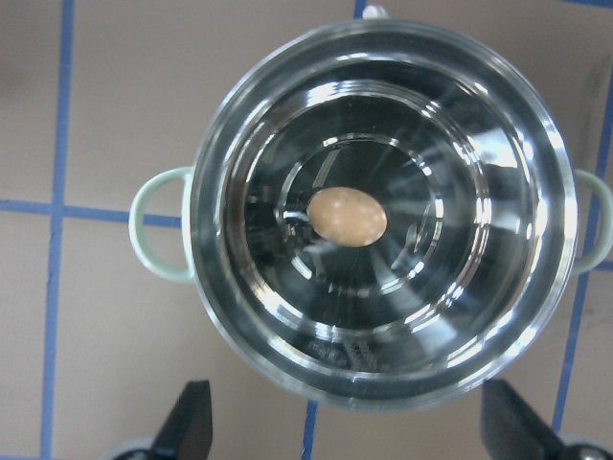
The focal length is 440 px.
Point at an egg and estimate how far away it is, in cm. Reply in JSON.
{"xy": [346, 216], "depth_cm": 32.3}
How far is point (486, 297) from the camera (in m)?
0.318
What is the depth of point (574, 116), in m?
0.401
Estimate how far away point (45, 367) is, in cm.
39.4
